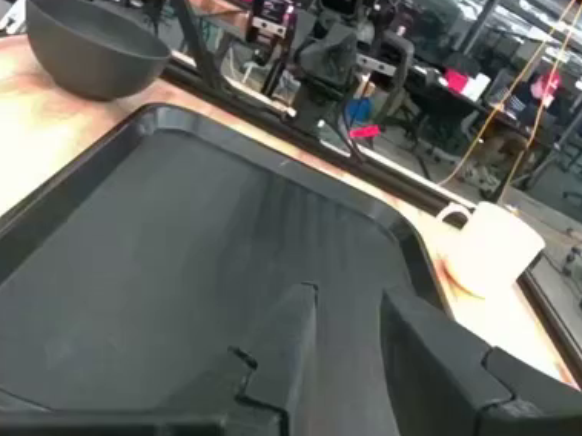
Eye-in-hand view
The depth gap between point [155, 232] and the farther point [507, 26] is three hundred forty-nine centimetres.
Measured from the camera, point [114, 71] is fifty-one centimetres away.
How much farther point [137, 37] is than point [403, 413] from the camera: fifty-one centimetres.
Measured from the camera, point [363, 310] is forty-four centimetres away.
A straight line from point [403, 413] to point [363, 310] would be thirty-six centimetres long.
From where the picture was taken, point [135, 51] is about sixty centimetres away.
